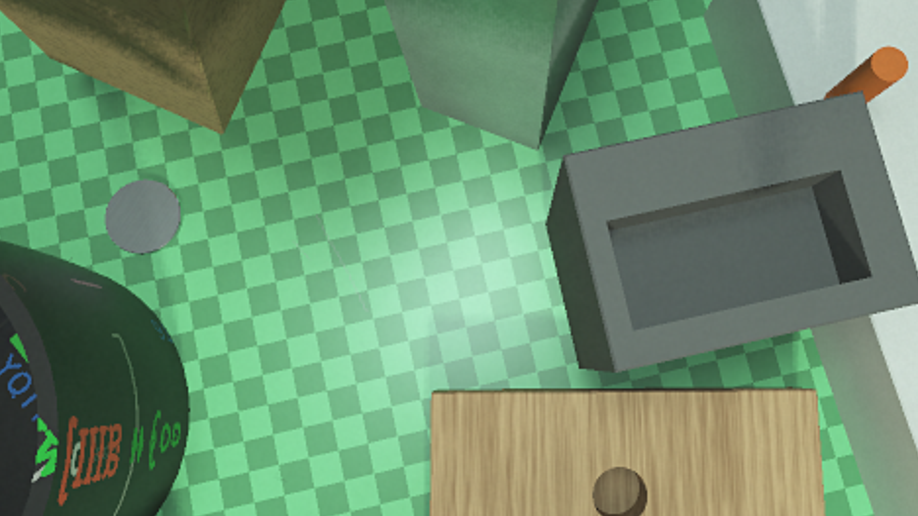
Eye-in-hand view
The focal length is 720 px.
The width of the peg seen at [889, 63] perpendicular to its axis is 8mm.
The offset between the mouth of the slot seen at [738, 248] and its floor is 14mm.
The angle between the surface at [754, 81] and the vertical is 0 degrees.
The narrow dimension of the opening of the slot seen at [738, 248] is 22mm.
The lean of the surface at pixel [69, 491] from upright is 0 degrees.
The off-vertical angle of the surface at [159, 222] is 90 degrees.
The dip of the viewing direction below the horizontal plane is 81 degrees.
